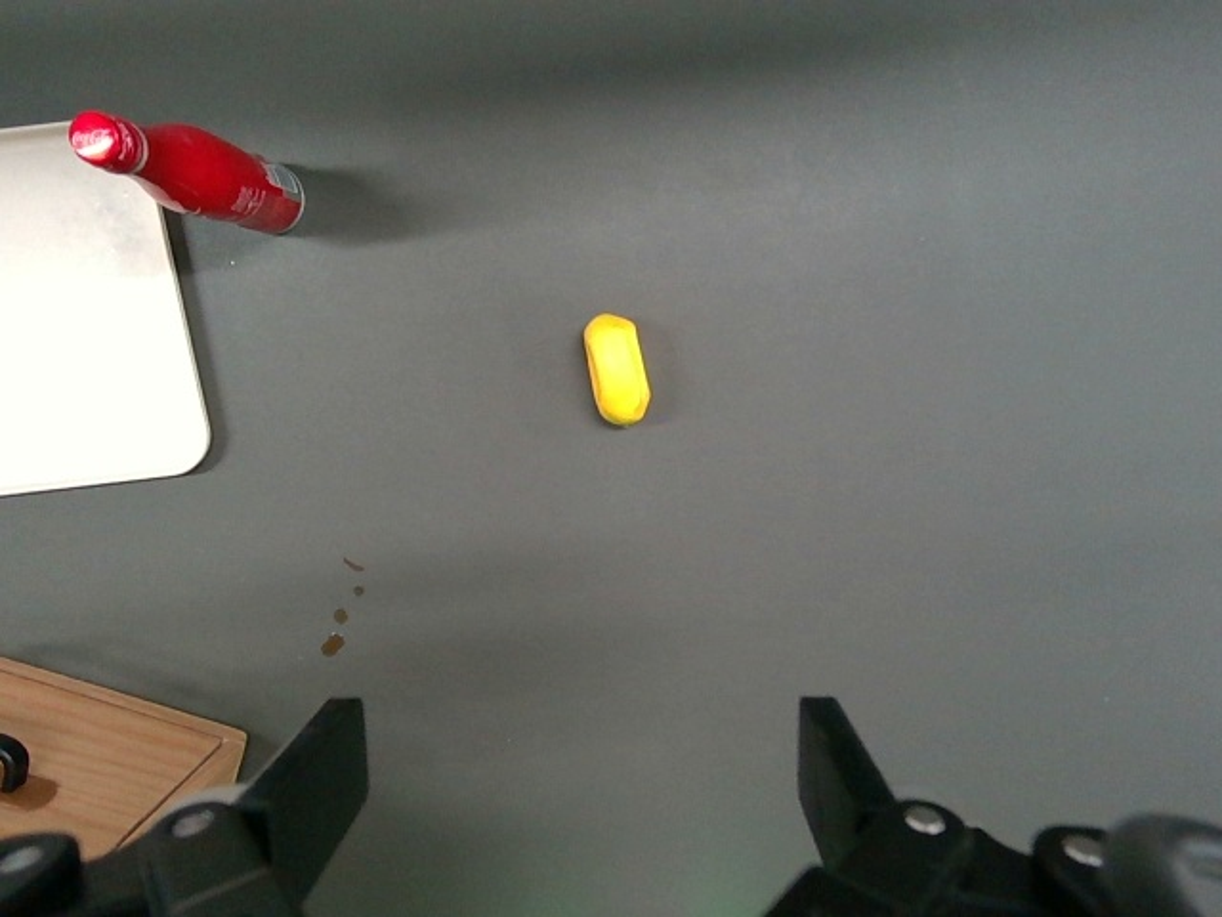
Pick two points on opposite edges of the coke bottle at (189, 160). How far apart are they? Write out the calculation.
True size ≈ 5.0 cm
Edge pixels: (168, 208), (202, 131)
Size in pixels = sqrt((202 - 168)^2 + (208 - 131)^2) = 84 px
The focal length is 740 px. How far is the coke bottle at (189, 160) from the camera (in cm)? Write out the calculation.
Depth = focal length * true size / size in pixels = 740 * 5.0 / 84 = 44.0 cm
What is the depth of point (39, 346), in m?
0.57
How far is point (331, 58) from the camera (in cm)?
53.2
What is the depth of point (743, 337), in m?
0.57
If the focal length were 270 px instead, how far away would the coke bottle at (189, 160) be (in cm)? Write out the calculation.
Depth = focal length * true size / size in pixels = 270 * 5.0 / 84 = 16.1 cm
